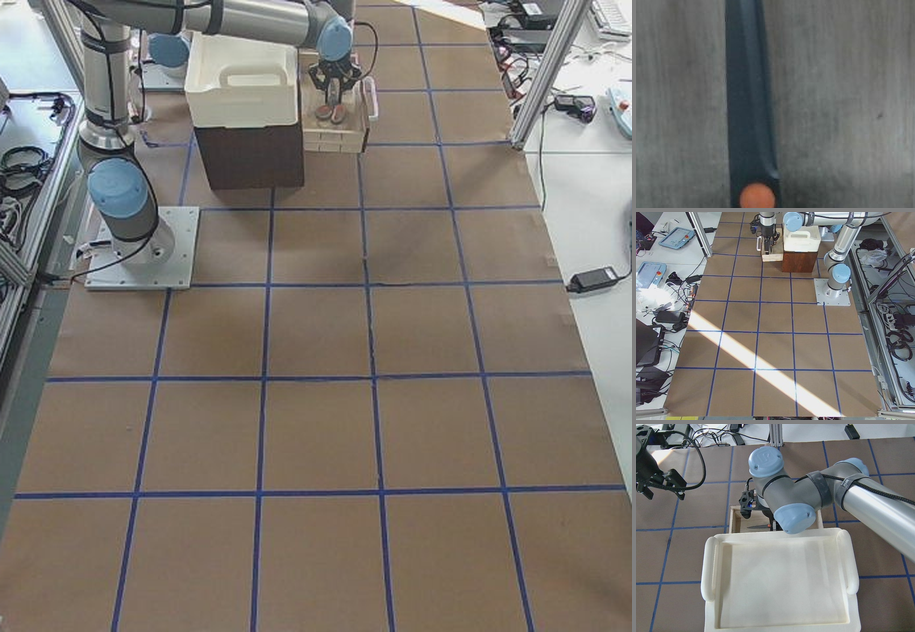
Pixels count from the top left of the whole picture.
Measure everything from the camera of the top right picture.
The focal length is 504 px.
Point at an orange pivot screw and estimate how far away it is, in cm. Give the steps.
Position in the image: (756, 200)
Edge pixels: (739, 200), (775, 200)
Size in the image = 775 - 739 = 36 px
Real size ≈ 1.0 cm
Depth = focal length * real size / size in the image = 504 * 1.0 / 36 = 14.0 cm
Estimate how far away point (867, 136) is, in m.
0.165
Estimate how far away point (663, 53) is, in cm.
15.6
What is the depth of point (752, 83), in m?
0.139
